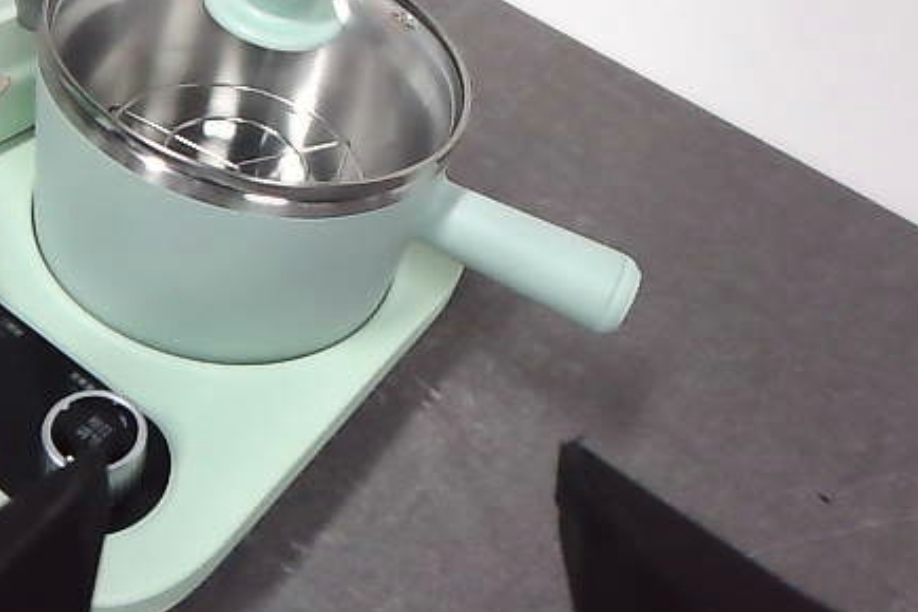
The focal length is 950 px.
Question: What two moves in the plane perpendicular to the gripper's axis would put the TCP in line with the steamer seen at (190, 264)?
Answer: left 4.8 centimeters / down 4.8 centimeters

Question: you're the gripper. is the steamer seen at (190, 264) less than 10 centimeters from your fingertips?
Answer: nope

